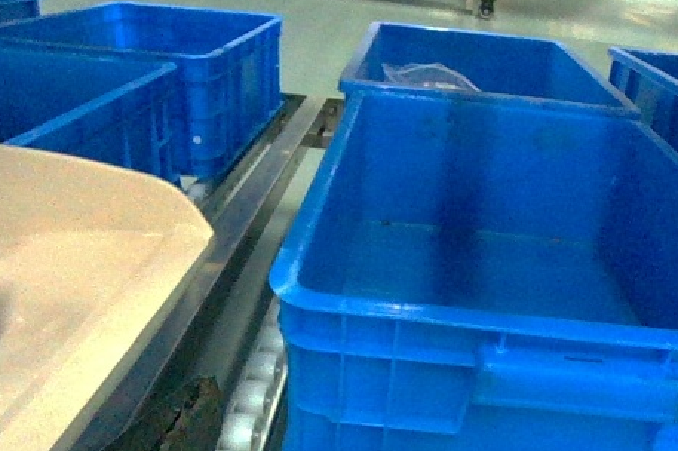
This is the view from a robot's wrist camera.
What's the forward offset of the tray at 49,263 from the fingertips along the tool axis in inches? 6.6
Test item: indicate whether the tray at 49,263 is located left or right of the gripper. left
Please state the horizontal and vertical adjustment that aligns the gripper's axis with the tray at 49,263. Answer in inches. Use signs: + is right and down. -7.3, 3.2
